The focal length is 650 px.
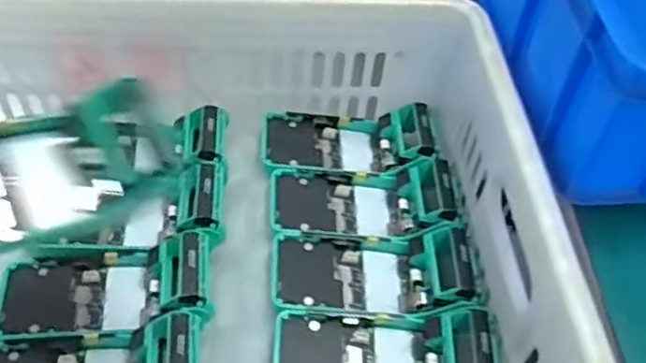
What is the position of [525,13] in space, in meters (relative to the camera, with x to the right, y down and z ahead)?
(0.182, -0.151, 0.588)

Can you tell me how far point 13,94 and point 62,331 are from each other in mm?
257

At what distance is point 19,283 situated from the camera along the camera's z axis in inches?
21.44

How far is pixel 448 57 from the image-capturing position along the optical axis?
618 millimetres

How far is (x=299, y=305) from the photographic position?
53.2cm

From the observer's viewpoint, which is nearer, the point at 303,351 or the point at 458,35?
the point at 303,351

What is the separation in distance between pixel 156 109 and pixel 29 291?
209mm

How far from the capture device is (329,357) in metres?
0.511

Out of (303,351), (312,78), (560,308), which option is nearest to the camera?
(560,308)

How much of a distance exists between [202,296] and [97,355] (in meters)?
0.095

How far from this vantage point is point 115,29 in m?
0.600

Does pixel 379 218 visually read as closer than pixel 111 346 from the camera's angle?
No

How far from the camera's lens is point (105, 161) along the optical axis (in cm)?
39.7

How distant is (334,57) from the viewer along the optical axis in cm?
61.7

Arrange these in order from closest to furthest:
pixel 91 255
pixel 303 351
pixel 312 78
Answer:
pixel 303 351
pixel 91 255
pixel 312 78

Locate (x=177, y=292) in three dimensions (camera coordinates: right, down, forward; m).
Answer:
(-0.115, 0.088, 0.516)

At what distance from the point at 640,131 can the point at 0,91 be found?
56.7 cm

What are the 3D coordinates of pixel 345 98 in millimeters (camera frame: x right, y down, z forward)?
(22, -83, 657)

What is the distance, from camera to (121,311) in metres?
0.555

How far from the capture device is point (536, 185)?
0.449 meters

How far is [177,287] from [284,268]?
89mm

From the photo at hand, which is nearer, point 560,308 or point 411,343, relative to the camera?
point 560,308

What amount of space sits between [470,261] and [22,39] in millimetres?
454
